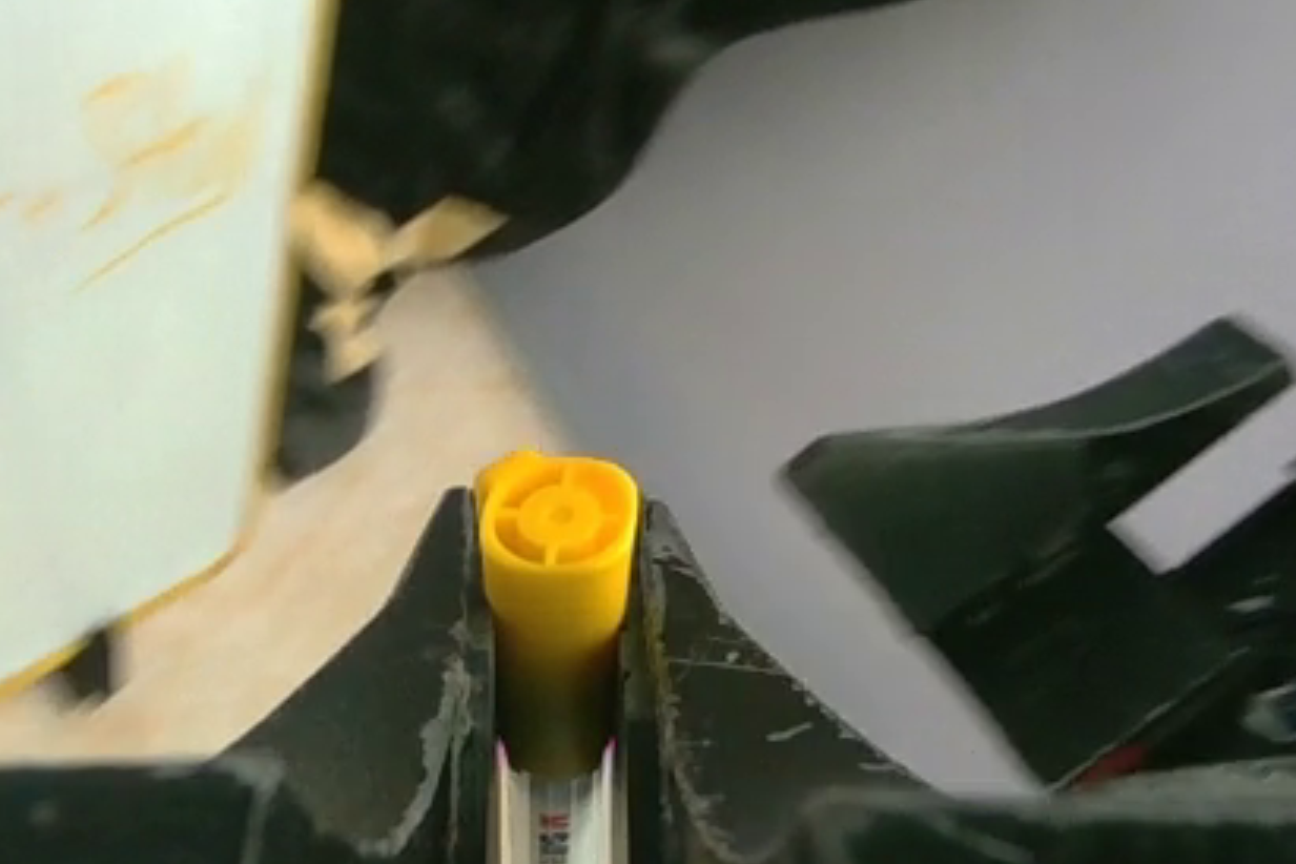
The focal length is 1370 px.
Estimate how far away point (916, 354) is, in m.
0.81
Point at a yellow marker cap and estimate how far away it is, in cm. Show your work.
Position in the image: (556, 499)
Edge pixels: (493, 613), (622, 613)
Span in pixels = 622 - 493 = 129 px
Real span ≈ 1.0 cm
Depth = focal length · real span / span in pixels = 1370 · 1.0 / 129 = 10.6 cm
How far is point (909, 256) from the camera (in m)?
0.80
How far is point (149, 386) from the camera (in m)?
0.49
